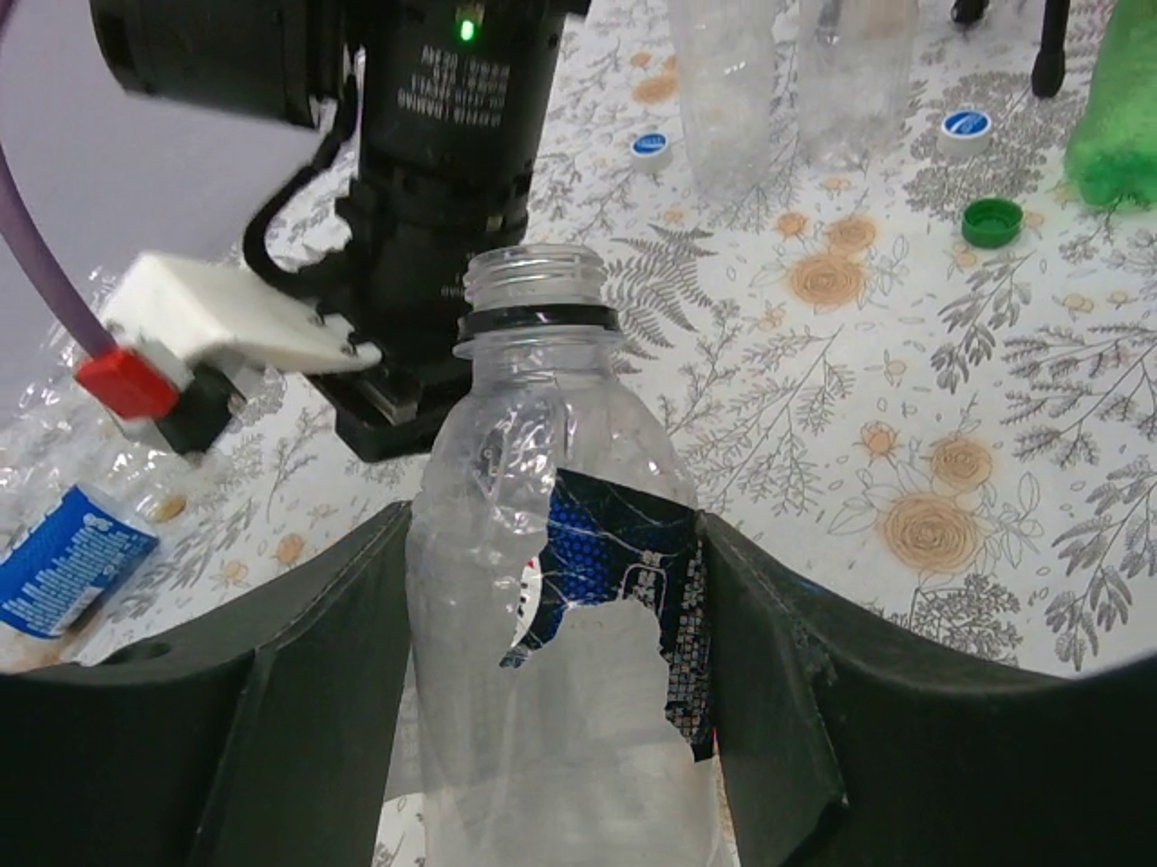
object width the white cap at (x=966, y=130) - 2.9 centimeters
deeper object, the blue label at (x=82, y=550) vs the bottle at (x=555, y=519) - The blue label
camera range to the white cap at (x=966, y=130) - 44.5 centimeters
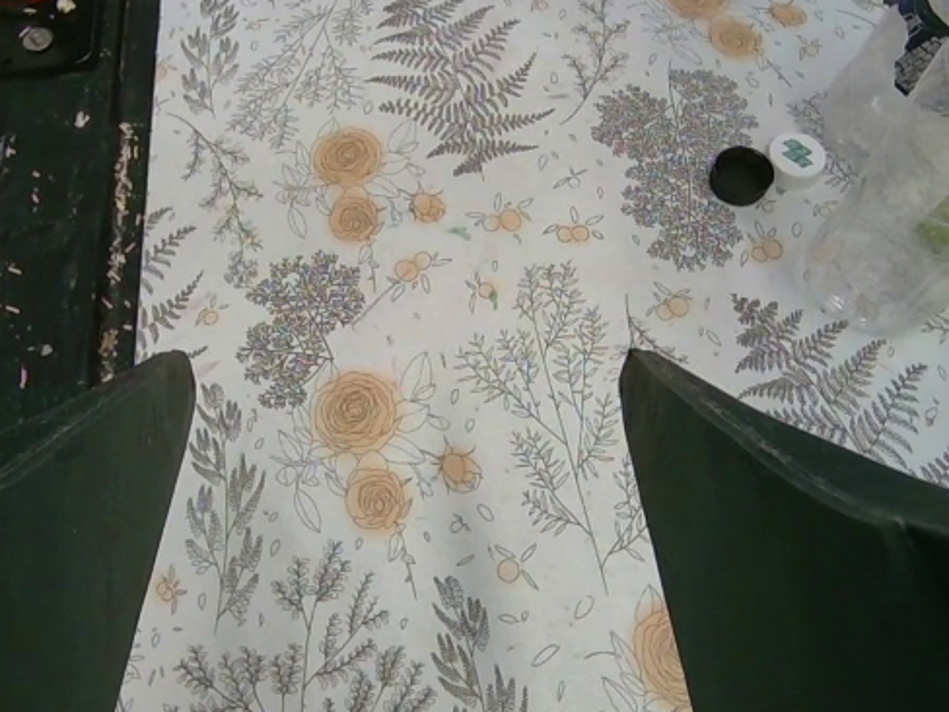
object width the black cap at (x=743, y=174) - 3.0 centimeters
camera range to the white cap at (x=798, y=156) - 39.3 centimeters
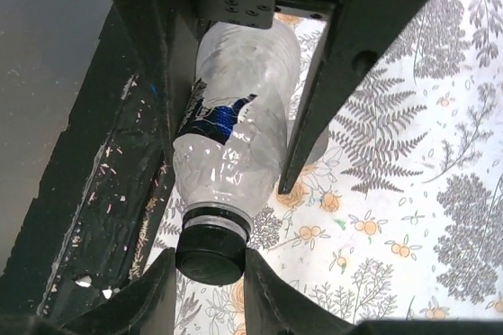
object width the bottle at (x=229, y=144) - 5.0 centimeters
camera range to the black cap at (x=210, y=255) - 13.7 centimeters
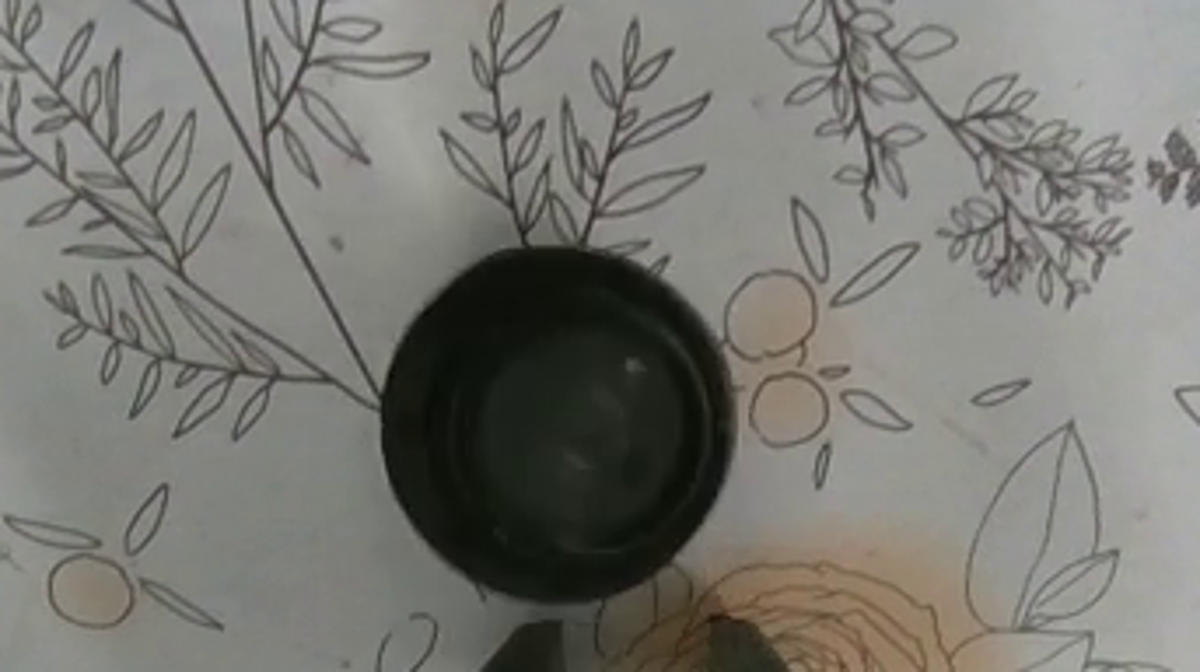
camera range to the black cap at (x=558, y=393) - 12.9 centimeters
